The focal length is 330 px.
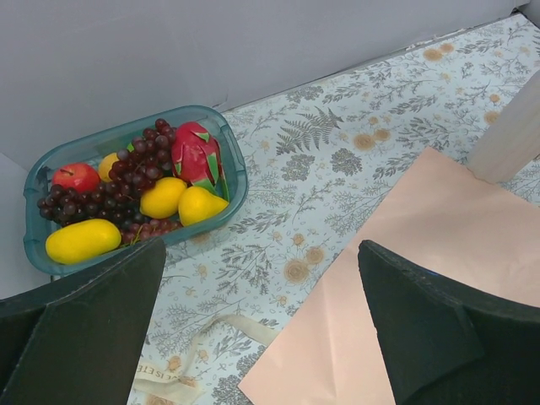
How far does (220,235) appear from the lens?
581 millimetres

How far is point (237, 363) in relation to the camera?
0.489 meters

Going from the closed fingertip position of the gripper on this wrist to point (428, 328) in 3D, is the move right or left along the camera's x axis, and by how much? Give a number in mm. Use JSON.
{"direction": "right", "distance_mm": 45}

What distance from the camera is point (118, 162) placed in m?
0.529

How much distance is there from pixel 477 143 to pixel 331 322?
0.395 meters

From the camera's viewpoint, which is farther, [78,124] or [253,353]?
[78,124]

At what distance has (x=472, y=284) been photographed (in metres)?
0.509

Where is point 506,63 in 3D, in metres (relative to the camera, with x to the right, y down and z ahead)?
(0.522, -0.304, 0.702)

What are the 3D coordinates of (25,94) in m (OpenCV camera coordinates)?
(-0.392, -0.182, 0.539)

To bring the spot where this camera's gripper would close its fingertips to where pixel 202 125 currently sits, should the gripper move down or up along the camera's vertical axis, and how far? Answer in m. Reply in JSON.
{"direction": "up", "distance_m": 0.164}

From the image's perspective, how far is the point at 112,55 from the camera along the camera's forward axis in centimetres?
53.8

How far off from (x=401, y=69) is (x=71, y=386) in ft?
2.638

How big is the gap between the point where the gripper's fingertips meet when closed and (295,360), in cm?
39.5

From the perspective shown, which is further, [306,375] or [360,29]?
[360,29]

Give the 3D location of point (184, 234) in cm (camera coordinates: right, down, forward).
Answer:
(-12.0, 4.5, 50.2)

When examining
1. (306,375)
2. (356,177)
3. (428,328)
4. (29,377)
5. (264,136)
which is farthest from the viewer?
(264,136)

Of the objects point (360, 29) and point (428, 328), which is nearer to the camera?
point (428, 328)

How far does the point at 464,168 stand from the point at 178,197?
514 mm

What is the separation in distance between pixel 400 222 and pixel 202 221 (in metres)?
0.331

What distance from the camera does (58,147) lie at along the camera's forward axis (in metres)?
0.598

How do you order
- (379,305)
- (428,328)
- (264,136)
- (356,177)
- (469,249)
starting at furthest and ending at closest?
(264,136), (356,177), (469,249), (379,305), (428,328)

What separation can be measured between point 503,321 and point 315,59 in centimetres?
72.3

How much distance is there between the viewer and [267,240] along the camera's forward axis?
0.570 m

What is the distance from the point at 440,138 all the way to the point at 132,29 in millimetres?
577

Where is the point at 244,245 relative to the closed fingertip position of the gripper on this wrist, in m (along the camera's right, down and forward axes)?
(-0.031, 0.050, 0.421)

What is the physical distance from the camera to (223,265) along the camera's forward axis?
0.557 m

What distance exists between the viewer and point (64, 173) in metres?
0.576
